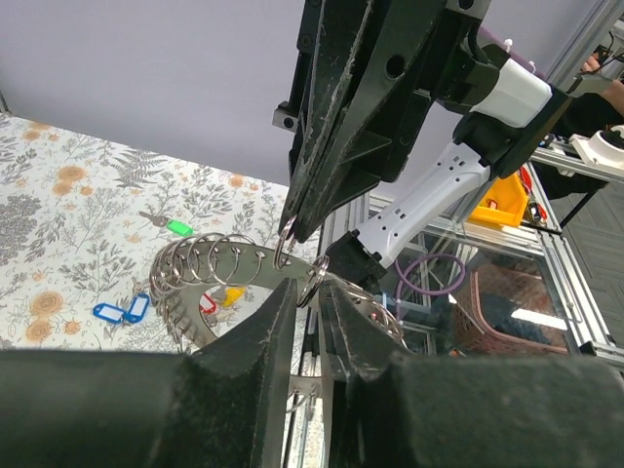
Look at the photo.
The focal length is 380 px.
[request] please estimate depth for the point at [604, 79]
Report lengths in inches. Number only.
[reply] 30.2
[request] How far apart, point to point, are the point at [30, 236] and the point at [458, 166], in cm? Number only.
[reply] 65.1
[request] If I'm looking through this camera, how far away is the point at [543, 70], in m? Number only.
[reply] 0.623
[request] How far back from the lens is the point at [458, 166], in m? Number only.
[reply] 0.497
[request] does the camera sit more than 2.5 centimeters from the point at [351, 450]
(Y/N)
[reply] Y
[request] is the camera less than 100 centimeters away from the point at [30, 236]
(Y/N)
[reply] Y
